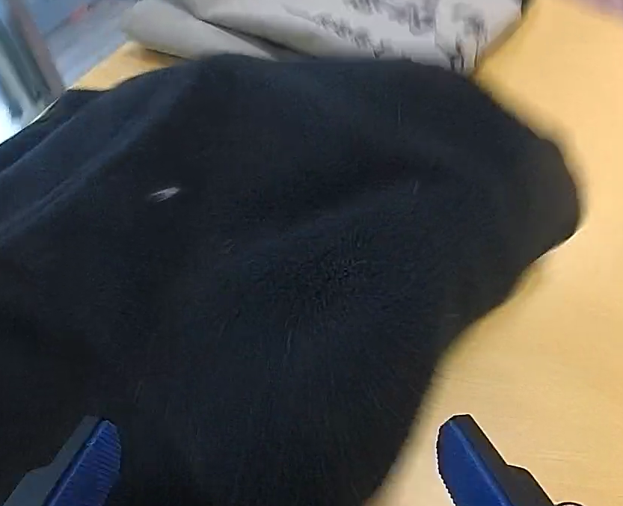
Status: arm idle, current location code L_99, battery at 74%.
From the camera, how far is pixel (x=570, y=56) in cm?

35.9 cm

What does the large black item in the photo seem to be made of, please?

Soft, fuzzy fabric

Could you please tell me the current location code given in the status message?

L_99

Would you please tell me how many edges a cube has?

12 edges

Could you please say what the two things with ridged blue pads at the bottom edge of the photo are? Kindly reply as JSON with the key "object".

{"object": "gripper fingers"}

Pixel (x=46, y=487) — depth in cm?

7.0 cm

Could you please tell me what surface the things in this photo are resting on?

A light wooden table

